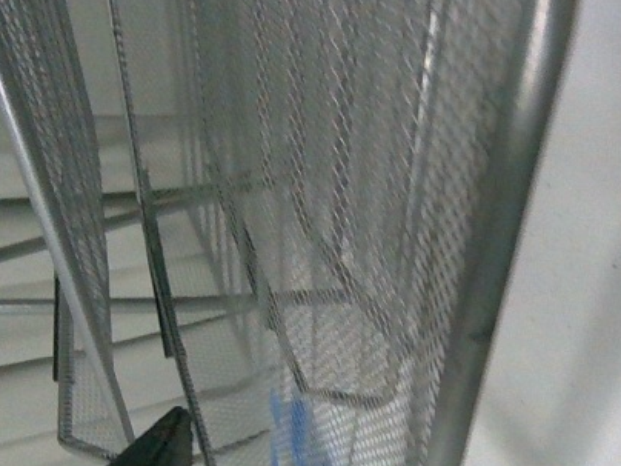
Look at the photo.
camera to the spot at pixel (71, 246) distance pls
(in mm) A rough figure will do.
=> 193
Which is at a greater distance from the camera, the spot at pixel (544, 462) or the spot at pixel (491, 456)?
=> spot at pixel (491, 456)
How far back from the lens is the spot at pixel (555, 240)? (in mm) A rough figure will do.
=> 206
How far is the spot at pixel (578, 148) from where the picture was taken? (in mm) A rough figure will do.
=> 190
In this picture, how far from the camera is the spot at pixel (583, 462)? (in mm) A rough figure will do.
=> 207
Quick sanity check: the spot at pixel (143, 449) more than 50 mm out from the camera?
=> Yes
